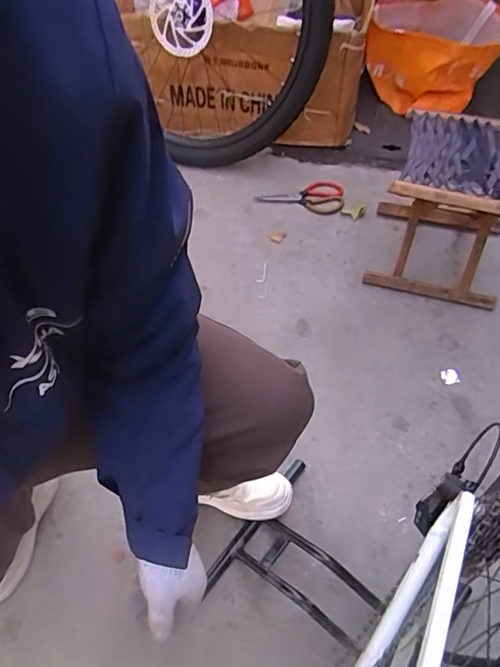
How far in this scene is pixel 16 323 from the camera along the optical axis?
234 millimetres

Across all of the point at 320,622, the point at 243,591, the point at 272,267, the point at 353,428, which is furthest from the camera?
the point at 272,267

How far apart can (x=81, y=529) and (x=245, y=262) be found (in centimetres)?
74.1

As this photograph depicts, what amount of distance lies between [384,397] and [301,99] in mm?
831

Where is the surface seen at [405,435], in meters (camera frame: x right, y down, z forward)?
(0.322, 0.215, 1.042)

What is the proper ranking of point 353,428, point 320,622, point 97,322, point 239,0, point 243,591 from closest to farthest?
point 97,322 < point 320,622 < point 243,591 < point 353,428 < point 239,0

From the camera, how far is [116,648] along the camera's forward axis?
0.84 meters

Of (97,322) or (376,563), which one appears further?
(376,563)

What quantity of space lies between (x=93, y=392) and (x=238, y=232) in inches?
38.19

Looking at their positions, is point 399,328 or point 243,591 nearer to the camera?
point 243,591

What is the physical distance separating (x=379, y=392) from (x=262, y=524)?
38.7cm

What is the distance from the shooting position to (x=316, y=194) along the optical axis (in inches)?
55.05

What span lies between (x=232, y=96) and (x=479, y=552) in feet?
4.39

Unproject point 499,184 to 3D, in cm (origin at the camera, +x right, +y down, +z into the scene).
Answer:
(47.7, -28.0, 103.1)

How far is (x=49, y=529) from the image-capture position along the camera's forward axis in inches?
37.40

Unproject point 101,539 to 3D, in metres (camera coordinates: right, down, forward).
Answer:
(-0.296, 0.409, 0.946)

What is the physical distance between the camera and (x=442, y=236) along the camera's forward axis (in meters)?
1.30

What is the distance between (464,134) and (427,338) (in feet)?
1.37

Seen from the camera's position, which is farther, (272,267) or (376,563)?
(272,267)

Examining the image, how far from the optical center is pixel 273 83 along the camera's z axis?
54.60 inches

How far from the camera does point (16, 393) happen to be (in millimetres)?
259

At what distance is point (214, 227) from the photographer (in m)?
1.35

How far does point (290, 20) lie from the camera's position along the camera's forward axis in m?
1.35
